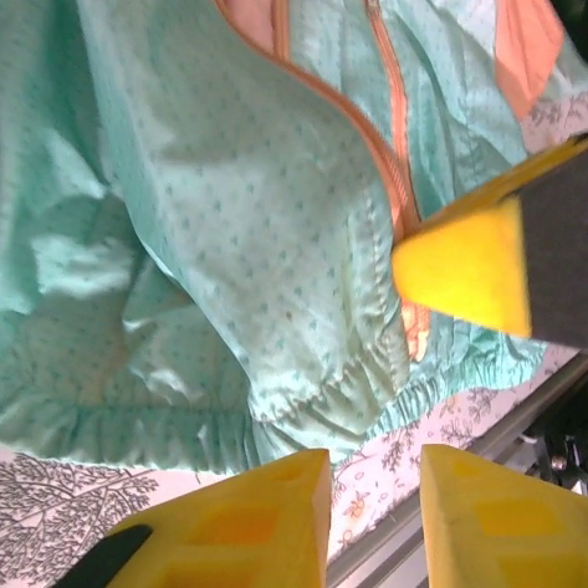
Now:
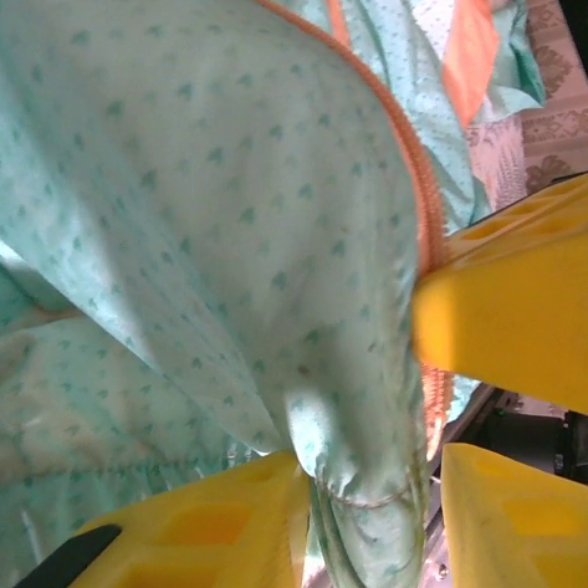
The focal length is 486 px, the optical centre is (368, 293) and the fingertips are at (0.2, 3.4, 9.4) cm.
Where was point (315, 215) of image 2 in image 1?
[302, 220]
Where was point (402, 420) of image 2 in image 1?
[371, 335]
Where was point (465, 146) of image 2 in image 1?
[523, 128]
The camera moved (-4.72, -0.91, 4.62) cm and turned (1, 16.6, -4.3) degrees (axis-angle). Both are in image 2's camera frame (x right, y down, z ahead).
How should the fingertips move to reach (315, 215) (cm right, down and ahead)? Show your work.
In image 1: (302, 220)
Lens distortion: small
Corrected for the turn = (302, 220) rotated by (-1, -16.6, 4.3) degrees = (155, 212)
Parallax in x = 155 - 315 = -160 px
Pixels from centre = 155 - 368 = -213 px
Depth = (focal length * move right - pixels from centre * move ahead) / parallax = (486 * (-4.72) - (-213) * 4.62) / (-160) = (-2293.92 - (-984.06)) / (-160) = -1309.86 / (-160) = 8.2 cm
Right of the camera = (x - centre x) * depth / focal length = (315 - 368) * 8.2 / 486 = -0.9 cm
Down from the camera = (y - centre y) * depth / focal length = (215 - 293) * 8.2 / 486 = -1.3 cm
Offset = (right, down, depth) - fingertips = (-0.9, -1.3, 8.2) - (0.2, 3.4, 9.4) = (-1.1, -4.7, -1.2) cm
Is that point where the fingertips would close? no
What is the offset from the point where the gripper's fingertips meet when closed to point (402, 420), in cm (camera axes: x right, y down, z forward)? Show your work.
In image 1: (371, 335)
Lens distortion: small
Corrected for the turn = (371, 335) rotated by (-1, -16.6, 4.3) degrees = (223, 340)
Parallax in x = 223 - 402 = -179 px
Pixels from centre = 223 - 368 = -145 px
Depth = (focal length * move right - pixels from centre * move ahead) / parallax = (486 * (-4.72) - (-145) * 4.62) / (-179) = (-2293.92 - (-669.9)) / (-179) = -1624.02 / (-179) = 9.1 cm
Right of the camera = (x - centre x) * depth / focal length = (402 - 368) * 9.1 / 486 = 0.6 cm
Down from the camera = (y - centre y) * depth / focal length = (420 - 293) * 9.1 / 486 = 2.4 cm
Offset = (right, down, depth) - fingertips = (0.6, 2.4, 9.1) - (0.2, 3.4, 9.4) = (0.4, -1.0, -0.3) cm
Is that point where the fingertips would close? maybe
